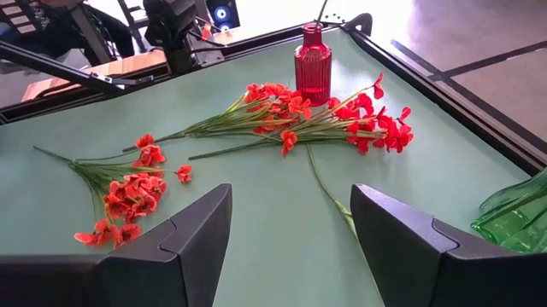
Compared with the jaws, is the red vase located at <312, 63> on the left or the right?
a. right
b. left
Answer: a
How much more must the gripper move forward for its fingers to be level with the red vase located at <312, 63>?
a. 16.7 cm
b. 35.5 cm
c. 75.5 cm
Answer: b
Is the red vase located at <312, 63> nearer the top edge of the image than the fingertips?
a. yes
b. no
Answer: a
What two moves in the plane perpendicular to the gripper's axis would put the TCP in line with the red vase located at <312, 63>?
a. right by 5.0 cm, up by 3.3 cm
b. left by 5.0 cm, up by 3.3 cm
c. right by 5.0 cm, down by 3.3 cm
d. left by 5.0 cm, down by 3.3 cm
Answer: a
